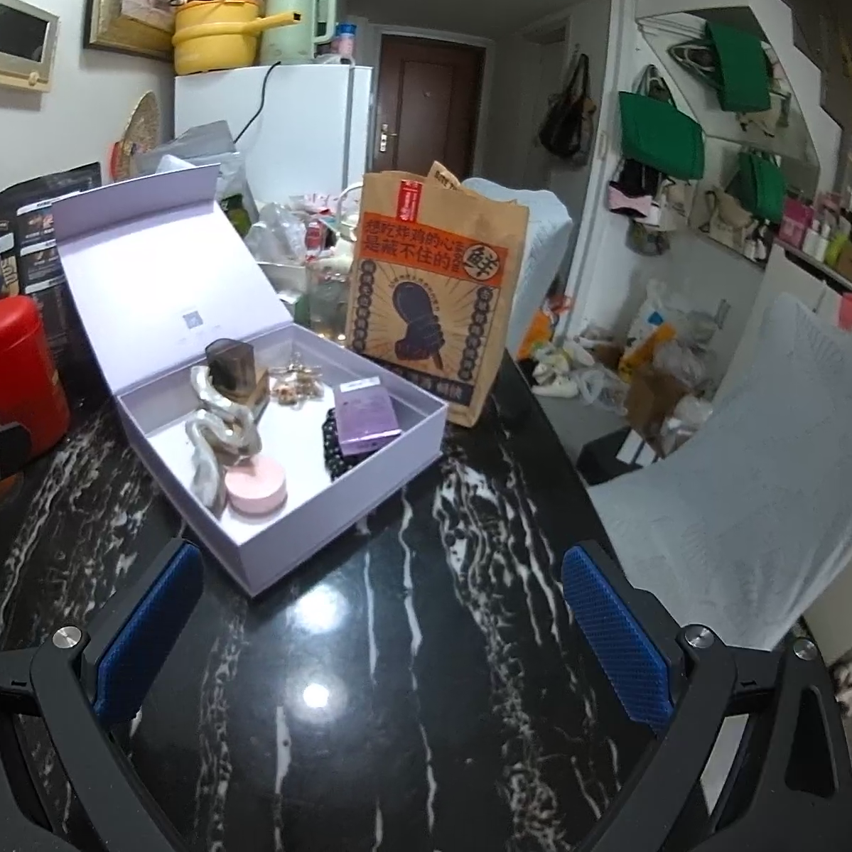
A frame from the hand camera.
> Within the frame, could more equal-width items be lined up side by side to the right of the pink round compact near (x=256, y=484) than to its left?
Yes
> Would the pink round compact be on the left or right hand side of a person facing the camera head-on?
Right
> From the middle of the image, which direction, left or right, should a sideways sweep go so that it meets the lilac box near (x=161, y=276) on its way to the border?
Left
